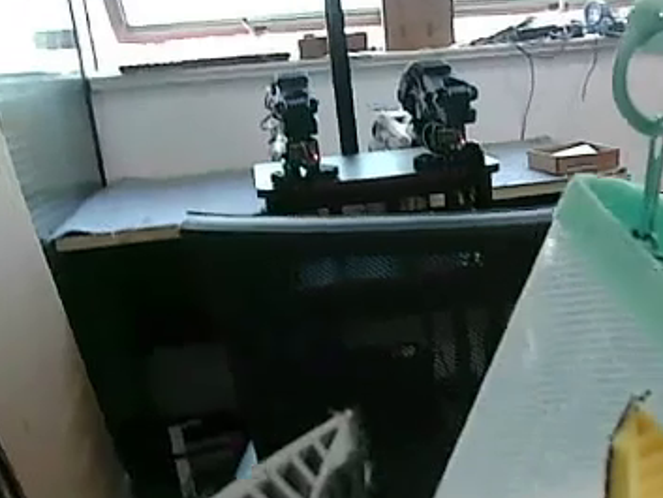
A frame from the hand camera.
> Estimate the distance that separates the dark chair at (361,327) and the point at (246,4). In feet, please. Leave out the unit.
4.9
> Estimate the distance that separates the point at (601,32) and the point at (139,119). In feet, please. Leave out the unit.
3.6
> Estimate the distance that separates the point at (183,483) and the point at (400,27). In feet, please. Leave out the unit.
3.6
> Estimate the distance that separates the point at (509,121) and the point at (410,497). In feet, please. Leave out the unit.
4.8
